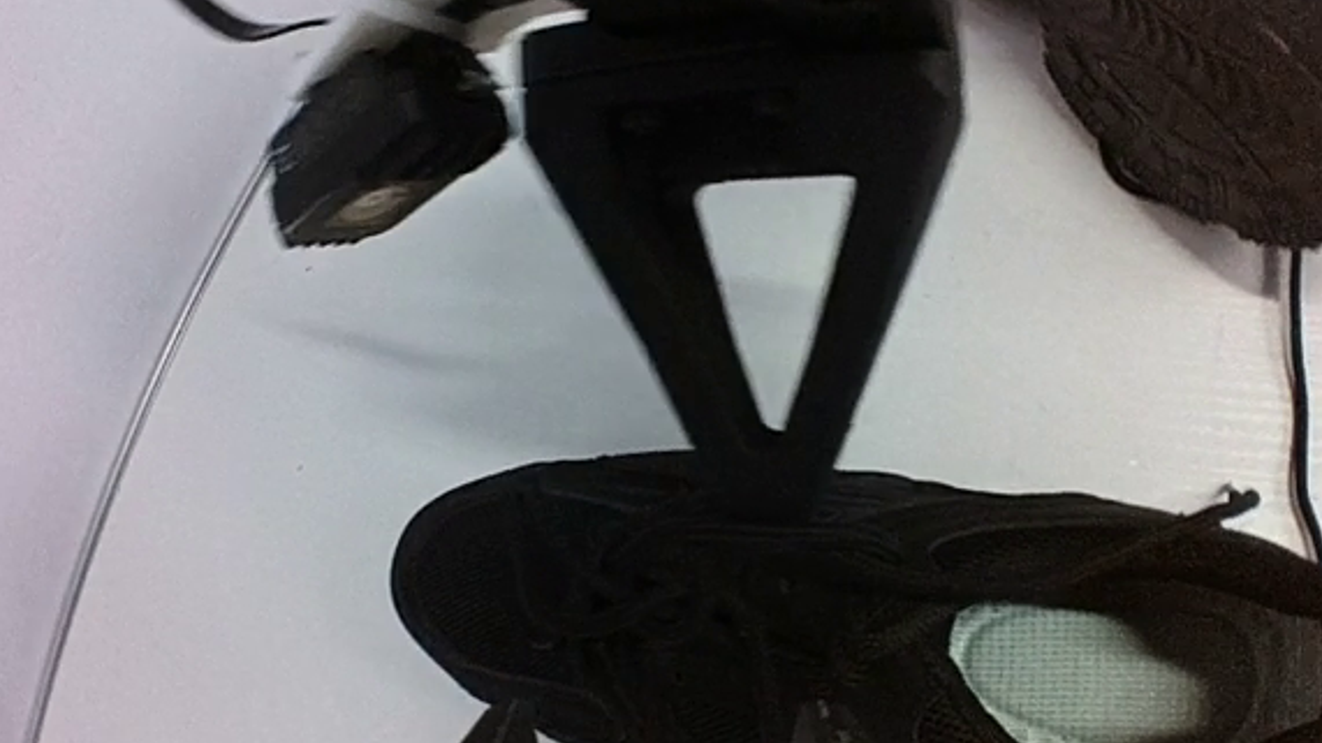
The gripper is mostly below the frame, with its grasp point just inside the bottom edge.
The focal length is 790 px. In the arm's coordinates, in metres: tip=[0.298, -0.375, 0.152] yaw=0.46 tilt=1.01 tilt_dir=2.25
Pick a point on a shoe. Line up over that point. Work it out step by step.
Shoe: at (1077, 667)
Going straight down, the gripper lands at: (783, 738)
Offset right in the image ≈ 0.065 m
Offset up in the image ≈ 0.009 m
Image right, in the arm's axes = (cos(yaw), sin(yaw)) = (cos(0.46), sin(0.46)) = (0.896, 0.444)
Image up, in the arm's axes = (-sin(yaw), cos(yaw)) = (-0.444, 0.896)
Move = offset right × image right + offset up × image up = 0.065 × (0.896, 0.444) + 0.009 × (-0.444, 0.896) = (0.054, 0.037) m
New position = tip + move = (0.298, -0.375) + (0.054, 0.037) = (0.352, -0.338) m
Distance to move = √(0.054² + 0.037²) = 0.065 m
Lined up before the move (within 0.02 m)? 0.065 ≥ 0.02, so no
